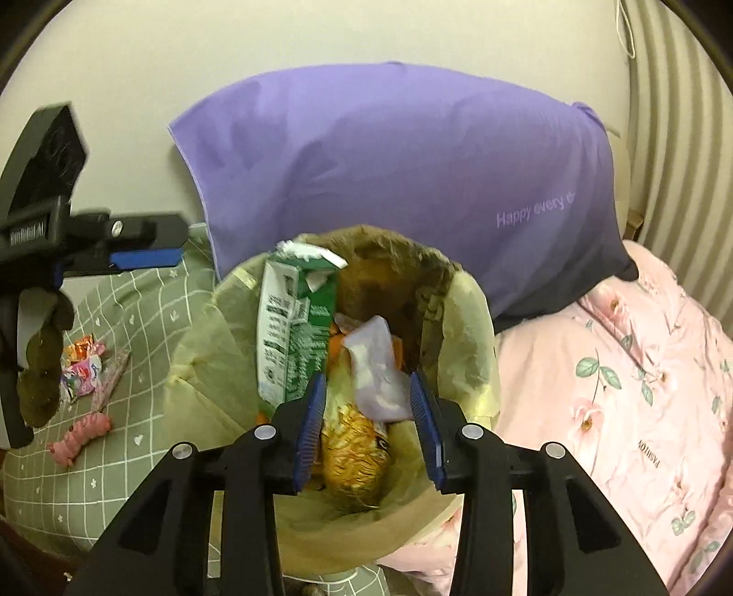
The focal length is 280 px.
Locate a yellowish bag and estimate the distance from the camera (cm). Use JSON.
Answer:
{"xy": [206, 367], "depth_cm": 18.8}

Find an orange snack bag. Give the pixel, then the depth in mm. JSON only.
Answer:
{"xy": [353, 449], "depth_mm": 135}

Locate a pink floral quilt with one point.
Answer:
[618, 390]

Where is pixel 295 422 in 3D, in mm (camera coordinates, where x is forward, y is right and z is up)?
(84, -23, -37)

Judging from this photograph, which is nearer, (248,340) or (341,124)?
(248,340)

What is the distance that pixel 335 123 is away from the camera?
0.929ft

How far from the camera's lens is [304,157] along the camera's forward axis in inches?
11.20

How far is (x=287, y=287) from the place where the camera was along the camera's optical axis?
0.643 feet

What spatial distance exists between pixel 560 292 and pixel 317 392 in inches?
28.43

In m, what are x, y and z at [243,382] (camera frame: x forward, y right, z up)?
(0.216, -0.102, -0.062)

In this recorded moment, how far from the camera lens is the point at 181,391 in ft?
0.519

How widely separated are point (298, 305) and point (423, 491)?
14.4 cm

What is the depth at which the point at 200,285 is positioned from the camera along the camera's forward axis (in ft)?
1.154

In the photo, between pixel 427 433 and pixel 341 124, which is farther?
pixel 341 124

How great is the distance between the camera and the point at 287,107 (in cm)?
27.4

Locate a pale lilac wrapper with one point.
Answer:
(375, 367)

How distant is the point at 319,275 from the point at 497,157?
1.279 ft

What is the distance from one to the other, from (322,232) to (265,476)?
0.302 meters

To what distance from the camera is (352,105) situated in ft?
0.942

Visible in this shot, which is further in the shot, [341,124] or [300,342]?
[341,124]

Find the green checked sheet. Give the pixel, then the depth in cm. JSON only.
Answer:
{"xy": [138, 321], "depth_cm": 32.5}

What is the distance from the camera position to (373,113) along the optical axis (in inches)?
11.57

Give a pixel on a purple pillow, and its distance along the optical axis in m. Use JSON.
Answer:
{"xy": [402, 184], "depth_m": 0.340}
